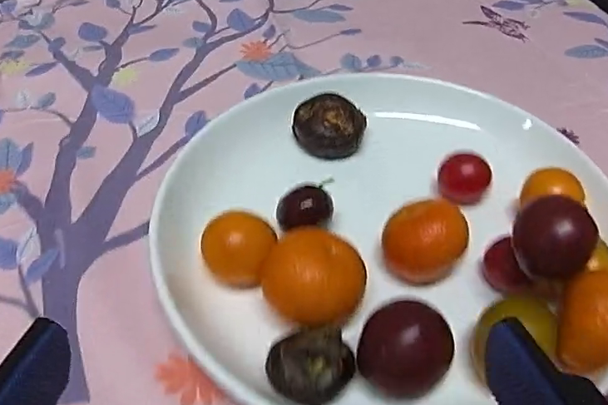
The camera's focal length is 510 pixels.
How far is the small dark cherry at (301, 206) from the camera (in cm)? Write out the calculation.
True size ≈ 2.9 cm
Edges: (276, 211), (332, 202)
Apparent size = √((332 - 276)² + (211 - 202)²) = 57 px
Distance from the camera = focal length × true size / apparent size = 510 × 2.9 / 57 = 25.9 cm
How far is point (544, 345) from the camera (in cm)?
18.1
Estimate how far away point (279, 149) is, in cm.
31.5
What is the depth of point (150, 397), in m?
0.204
